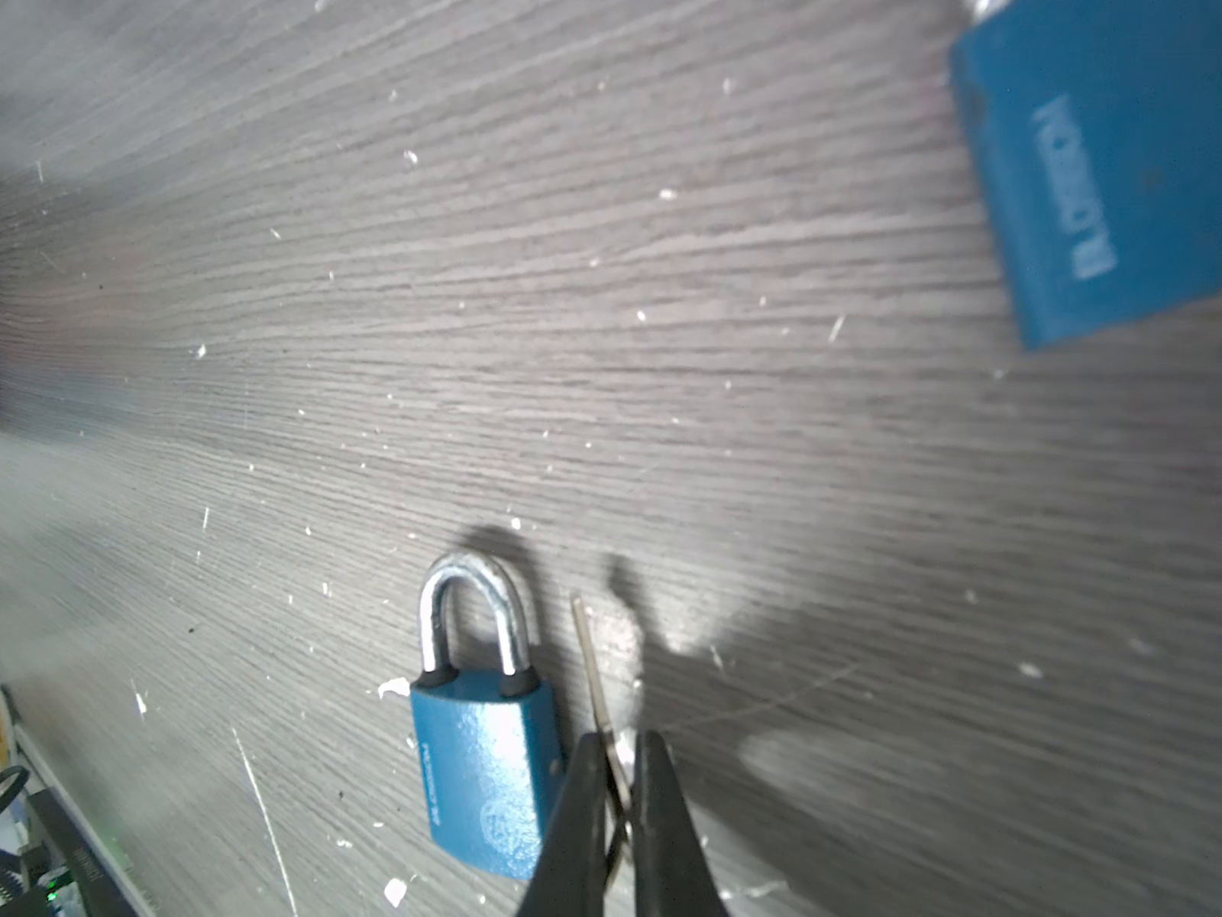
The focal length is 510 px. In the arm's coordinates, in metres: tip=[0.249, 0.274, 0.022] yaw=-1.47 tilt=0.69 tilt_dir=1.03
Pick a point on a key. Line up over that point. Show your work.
Key: at (593, 667)
Where the gripper would land: (640, 731)
Error right in the picture ~ -0.009 m
Error up in the picture ~ 0.012 m
Picture right, in the arm's axes = (cos(yaw), sin(yaw)) = (cos(-1.47), sin(-1.47)) = (0.101, -0.995)
Picture up, in the arm's axes = (-sin(yaw), cos(yaw)) = (0.995, 0.101)
Move = error right * picture right + error up * picture up = -0.009 * (0.101, -0.995) + 0.012 * (0.995, 0.101) = (0.011, 0.010) m
Target = tip + move = (0.249, 0.274) + (0.011, 0.010) = (0.260, 0.284) m
Length of the move = sqrt(0.011**2 + 0.010**2) = 0.015 m
Lined up to begin with (within 0.02 m)? 0.015 < 0.02, so yes
